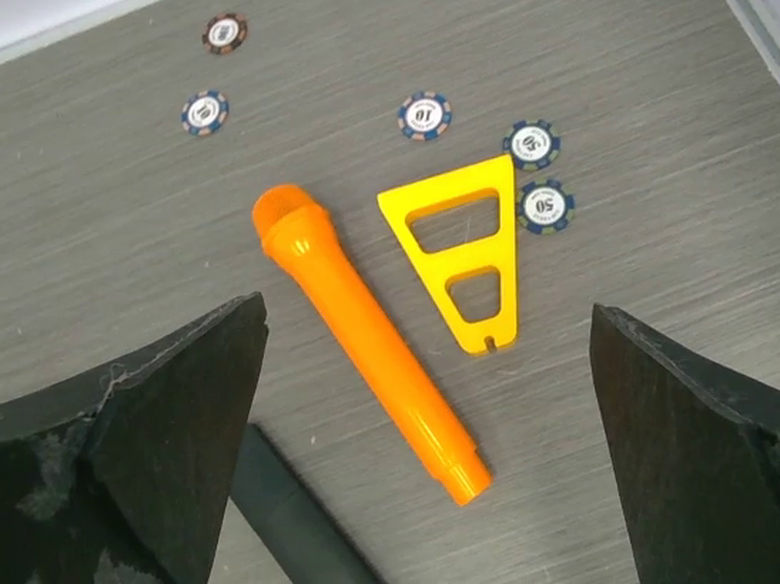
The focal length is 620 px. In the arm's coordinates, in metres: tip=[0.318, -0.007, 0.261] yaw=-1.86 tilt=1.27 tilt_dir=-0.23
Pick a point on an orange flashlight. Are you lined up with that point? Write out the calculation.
Orange flashlight: pixel (293, 222)
Going straight down, the gripper lands at: (514, 422)
Error right in the picture ≈ -0.132 m
Error up in the picture ≈ 0.121 m
Picture right, in the arm's axes = (cos(yaw), sin(yaw)) = (cos(-1.86), sin(-1.86)) = (-0.285, -0.958)
Picture up, in the arm's axes = (-sin(yaw), cos(yaw)) = (0.958, -0.285)
Move = error right × picture right + error up × picture up = -0.132 × (-0.285, -0.958) + 0.121 × (0.958, -0.285) = (0.154, 0.092) m
Target = tip + move = (0.318, -0.007) + (0.154, 0.092) = (0.472, 0.085) m
Length of the move = √(0.154² + 0.092²) = 0.179 m
Lined up (within 0.02 m)? 0.179 ≥ 0.02, so no
